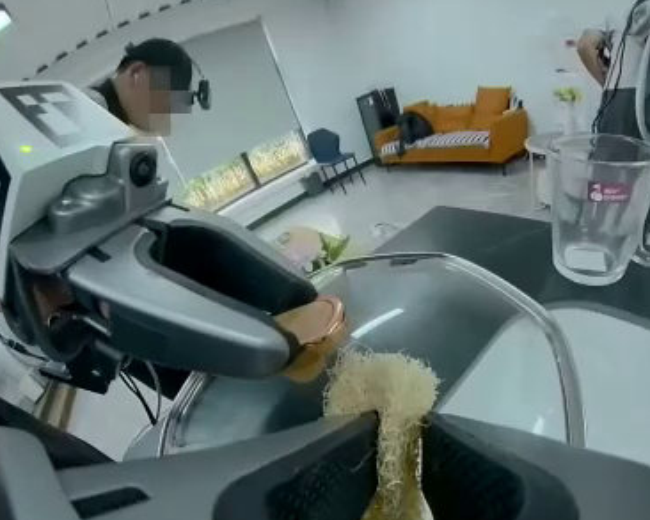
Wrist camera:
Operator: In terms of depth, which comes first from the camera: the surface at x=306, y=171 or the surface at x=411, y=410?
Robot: The surface at x=411, y=410.
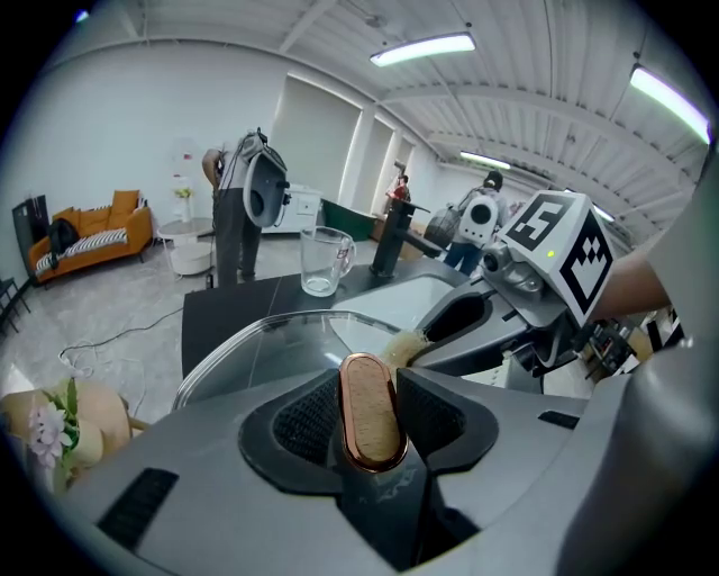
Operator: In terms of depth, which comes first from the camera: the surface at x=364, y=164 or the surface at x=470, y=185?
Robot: The surface at x=364, y=164.
